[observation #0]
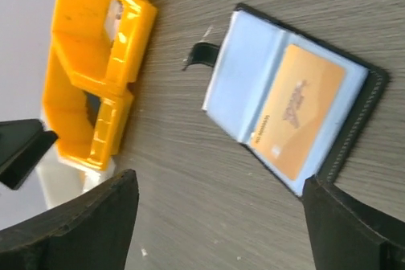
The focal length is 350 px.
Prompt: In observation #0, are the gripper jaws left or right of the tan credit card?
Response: left

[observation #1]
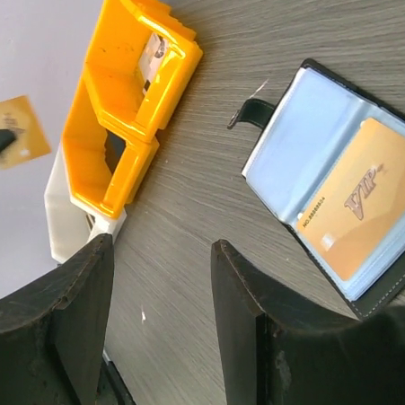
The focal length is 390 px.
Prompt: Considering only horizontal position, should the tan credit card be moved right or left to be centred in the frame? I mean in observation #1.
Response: left

